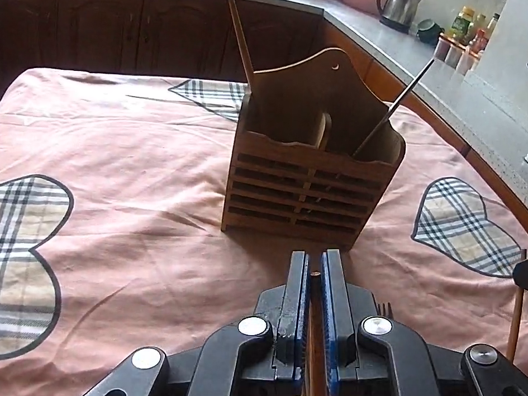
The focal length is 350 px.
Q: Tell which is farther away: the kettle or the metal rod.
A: the kettle
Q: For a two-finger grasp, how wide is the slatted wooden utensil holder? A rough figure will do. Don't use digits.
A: six inches
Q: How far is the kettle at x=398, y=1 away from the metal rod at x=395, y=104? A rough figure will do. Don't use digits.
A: fifty-two inches
